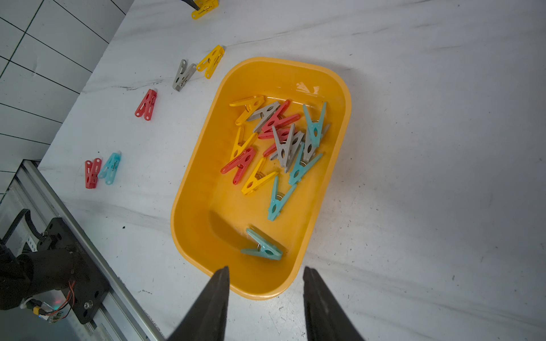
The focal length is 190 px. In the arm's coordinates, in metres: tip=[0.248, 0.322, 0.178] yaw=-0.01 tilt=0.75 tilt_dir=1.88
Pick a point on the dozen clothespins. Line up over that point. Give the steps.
Dozen clothespins: pixel (283, 139)
Spot straight below the gripper: (295, 251)
Offset right in the picture ≈ -0.020 m
Offset up in the picture ≈ 0.129 m
Picture right, in the arm's axes = (cos(yaw), sin(yaw)) = (cos(-0.01), sin(-0.01)) = (1.000, -0.010)
Picture up, in the arm's axes = (-sin(yaw), cos(yaw)) = (0.010, 1.000)
Move = offset right × picture right + offset up × picture up = -0.020 × (1.000, -0.010) + 0.129 × (0.010, 1.000) = (-0.019, 0.129) m
Target = tip + move = (0.248, 0.322) + (-0.019, 0.129) = (0.229, 0.451) m
Distance to move = √((-0.019)² + 0.129²) = 0.130 m
Already lined up (within 0.02 m)? 0.130 ≥ 0.02, so no
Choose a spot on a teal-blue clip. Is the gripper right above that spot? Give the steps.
Teal-blue clip: pixel (109, 168)
Spot straight below the gripper: (295, 251)
Offset right in the picture ≈ -0.357 m
Offset up in the picture ≈ 0.113 m
Picture right, in the arm's axes = (cos(yaw), sin(yaw)) = (cos(-0.01), sin(-0.01)) = (1.000, -0.010)
Picture up, in the arm's axes = (-sin(yaw), cos(yaw)) = (0.010, 1.000)
Move = offset right × picture right + offset up × picture up = -0.357 × (1.000, -0.010) + 0.113 × (0.010, 1.000) = (-0.356, 0.117) m
Target = tip + move = (0.248, 0.322) + (-0.356, 0.117) = (-0.108, 0.439) m
Distance to move = √((-0.356)² + 0.117²) = 0.375 m
Lined up (within 0.02 m)? 0.375 ≥ 0.02, so no
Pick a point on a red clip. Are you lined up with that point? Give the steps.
Red clip: pixel (146, 104)
Spot straight below the gripper: (295, 251)
Offset right in the picture ≈ -0.284 m
Offset up in the picture ≈ 0.224 m
Picture right, in the arm's axes = (cos(yaw), sin(yaw)) = (cos(-0.01), sin(-0.01)) = (1.000, -0.010)
Picture up, in the arm's axes = (-sin(yaw), cos(yaw)) = (0.010, 1.000)
Move = offset right × picture right + offset up × picture up = -0.284 × (1.000, -0.010) + 0.224 × (0.010, 1.000) = (-0.282, 0.227) m
Target = tip + move = (0.248, 0.322) + (-0.282, 0.227) = (-0.034, 0.549) m
Distance to move = √((-0.282)² + 0.227²) = 0.362 m
Lined up (within 0.02 m)? 0.362 ≥ 0.02, so no
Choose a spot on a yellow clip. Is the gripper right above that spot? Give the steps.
Yellow clip: pixel (210, 60)
Spot straight below the gripper: (295, 251)
Offset right in the picture ≈ -0.151 m
Offset up in the picture ≈ 0.284 m
Picture right, in the arm's axes = (cos(yaw), sin(yaw)) = (cos(-0.01), sin(-0.01)) = (1.000, -0.010)
Picture up, in the arm's axes = (-sin(yaw), cos(yaw)) = (0.010, 1.000)
Move = offset right × picture right + offset up × picture up = -0.151 × (1.000, -0.010) + 0.284 × (0.010, 1.000) = (-0.148, 0.286) m
Target = tip + move = (0.248, 0.322) + (-0.148, 0.286) = (0.100, 0.608) m
Distance to move = √((-0.148)² + 0.286²) = 0.322 m
Lined up (within 0.02 m)? 0.322 ≥ 0.02, so no
